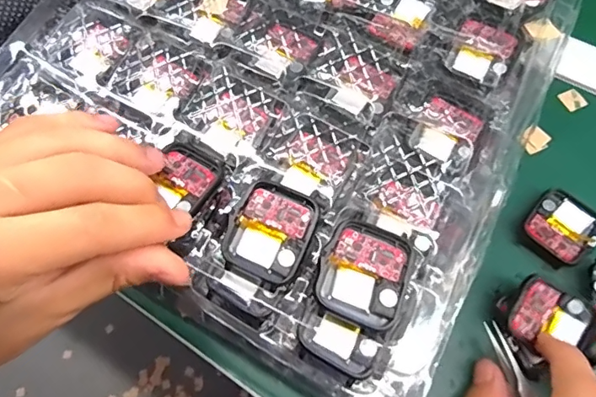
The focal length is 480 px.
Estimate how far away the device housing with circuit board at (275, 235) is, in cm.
22.7
